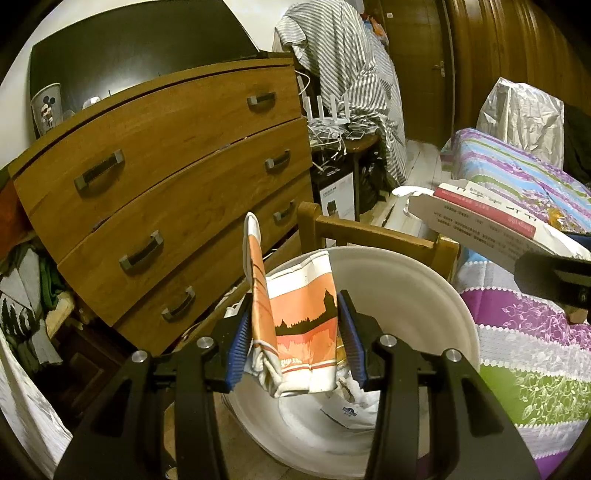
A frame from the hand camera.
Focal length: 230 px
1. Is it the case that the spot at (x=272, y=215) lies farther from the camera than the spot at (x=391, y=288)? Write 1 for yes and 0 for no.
1
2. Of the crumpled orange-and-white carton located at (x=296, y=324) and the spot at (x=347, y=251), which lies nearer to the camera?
crumpled orange-and-white carton located at (x=296, y=324)
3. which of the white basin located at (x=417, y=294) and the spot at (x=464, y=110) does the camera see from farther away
spot at (x=464, y=110)
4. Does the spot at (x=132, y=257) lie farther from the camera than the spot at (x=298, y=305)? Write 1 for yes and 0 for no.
1
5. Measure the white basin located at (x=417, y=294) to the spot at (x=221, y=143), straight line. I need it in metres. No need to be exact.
0.49
